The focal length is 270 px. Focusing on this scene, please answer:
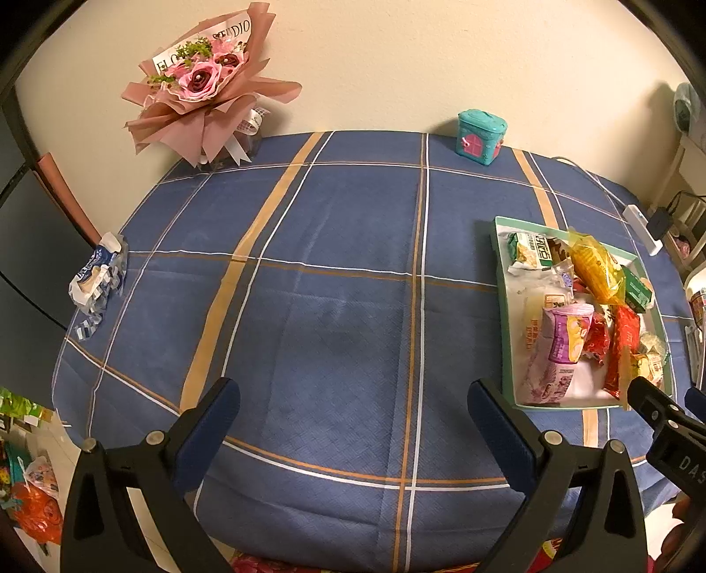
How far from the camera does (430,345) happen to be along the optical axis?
9.89 inches

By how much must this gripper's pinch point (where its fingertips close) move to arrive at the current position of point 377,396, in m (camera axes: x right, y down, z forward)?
(0.023, 0.049, 0.101)

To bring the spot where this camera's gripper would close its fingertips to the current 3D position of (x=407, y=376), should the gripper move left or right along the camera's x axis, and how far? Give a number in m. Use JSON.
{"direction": "right", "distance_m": 0.051}

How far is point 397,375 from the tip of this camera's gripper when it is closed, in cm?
12.1

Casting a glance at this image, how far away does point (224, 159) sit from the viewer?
477mm

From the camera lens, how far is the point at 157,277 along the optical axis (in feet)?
1.115

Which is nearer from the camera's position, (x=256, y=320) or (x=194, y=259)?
(x=256, y=320)

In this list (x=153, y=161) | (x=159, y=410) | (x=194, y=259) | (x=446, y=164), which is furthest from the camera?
(x=153, y=161)

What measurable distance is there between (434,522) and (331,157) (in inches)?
21.31

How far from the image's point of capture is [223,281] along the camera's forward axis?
318 millimetres

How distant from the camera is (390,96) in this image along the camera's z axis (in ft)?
1.401

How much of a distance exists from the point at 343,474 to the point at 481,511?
0.422 ft

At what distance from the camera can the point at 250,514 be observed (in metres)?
0.178

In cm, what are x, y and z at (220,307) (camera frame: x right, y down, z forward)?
(-15.7, 0.6, 29.8)

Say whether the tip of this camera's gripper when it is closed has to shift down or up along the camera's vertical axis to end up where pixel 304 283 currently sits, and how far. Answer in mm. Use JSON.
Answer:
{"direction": "up", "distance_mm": 57}

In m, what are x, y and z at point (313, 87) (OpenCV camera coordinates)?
(-0.078, -0.449, 0.430)

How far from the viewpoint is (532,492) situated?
0.140 feet

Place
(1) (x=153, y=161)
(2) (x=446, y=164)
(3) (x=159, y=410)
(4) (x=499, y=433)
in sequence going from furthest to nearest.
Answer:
1. (1) (x=153, y=161)
2. (2) (x=446, y=164)
3. (3) (x=159, y=410)
4. (4) (x=499, y=433)

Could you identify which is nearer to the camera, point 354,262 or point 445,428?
point 445,428

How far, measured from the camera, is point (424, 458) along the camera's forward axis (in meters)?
0.198

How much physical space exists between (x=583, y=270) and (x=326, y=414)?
31.5 cm

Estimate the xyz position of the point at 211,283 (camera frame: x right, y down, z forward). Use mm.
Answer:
(-182, -25, 319)

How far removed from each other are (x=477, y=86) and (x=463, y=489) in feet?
2.064

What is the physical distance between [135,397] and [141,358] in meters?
0.054

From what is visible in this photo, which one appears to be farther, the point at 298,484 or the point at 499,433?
the point at 298,484

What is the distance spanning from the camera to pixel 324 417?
0.741ft

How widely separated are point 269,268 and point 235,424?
18.6 cm
